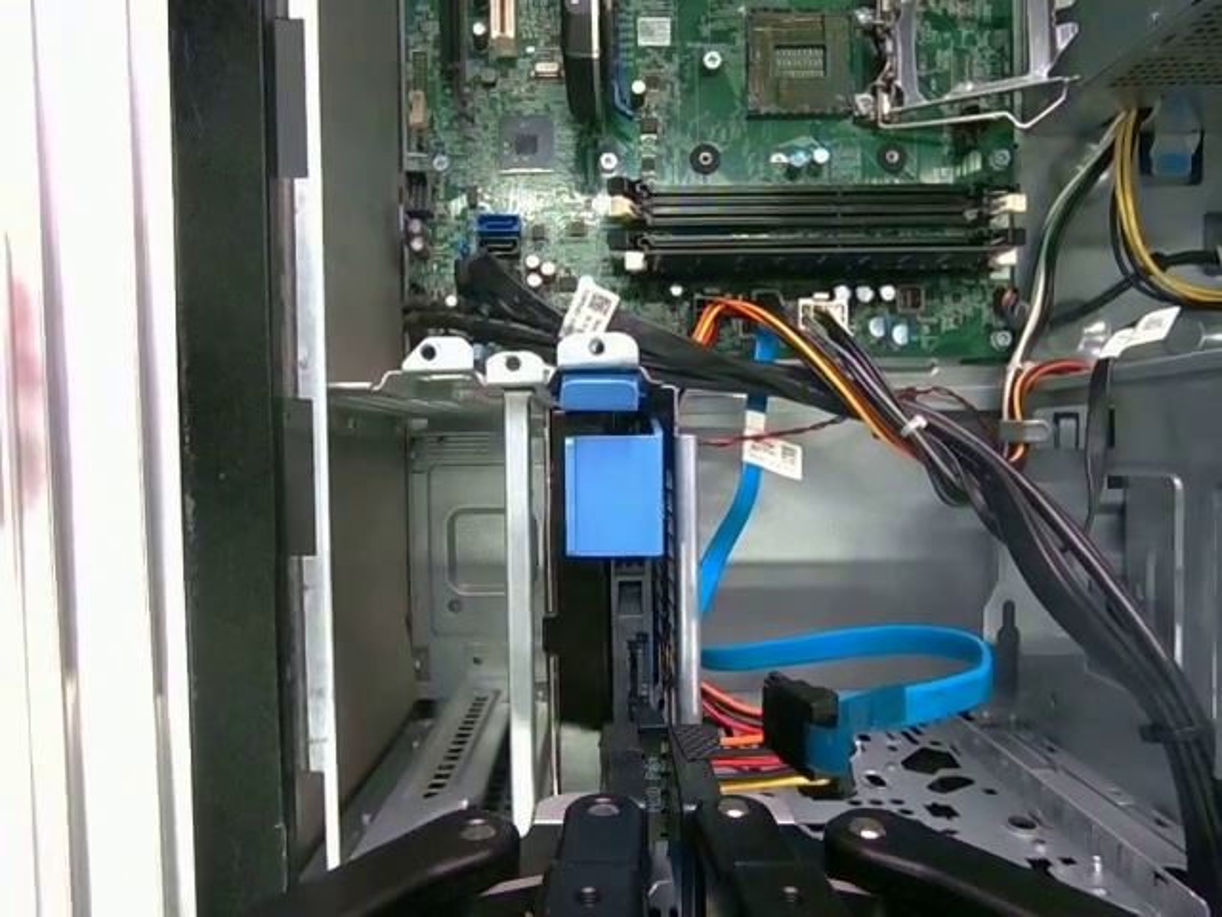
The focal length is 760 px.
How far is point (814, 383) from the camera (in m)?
0.256
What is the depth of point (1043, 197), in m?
0.312
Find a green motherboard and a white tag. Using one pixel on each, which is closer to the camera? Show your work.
Green motherboard: at (732, 96), depth ≈ 30.2 cm
White tag: at (592, 306), depth ≈ 23.2 cm
Depths: 23.2 < 30.2
Closer: white tag
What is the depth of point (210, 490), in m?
0.147
